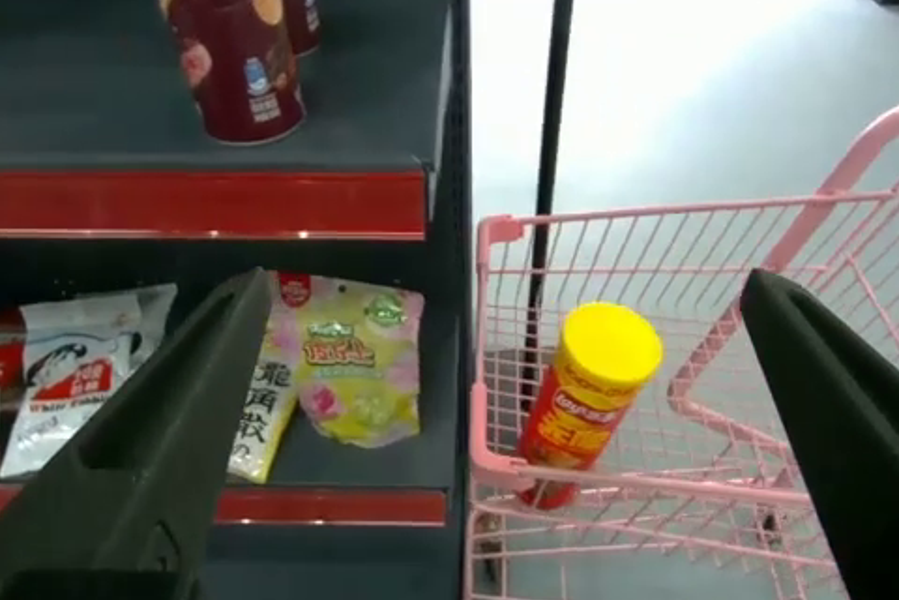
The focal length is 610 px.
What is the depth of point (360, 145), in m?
0.375
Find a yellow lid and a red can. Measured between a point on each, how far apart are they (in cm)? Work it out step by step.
Yellow lid: pixel (609, 336), depth ~ 42.1 cm
Red can: pixel (225, 12), depth ~ 32.2 cm
Offset across the image ~ 28.6 cm
Depth offset = 42.1 - 32.2 = 9.9 cm
Distance = sqrt(offset across the image**2 + depth offset**2) = sqrt(28.6**2 + 9.9**2) = 30.3 cm
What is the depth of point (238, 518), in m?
0.671
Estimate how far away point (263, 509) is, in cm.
67.3
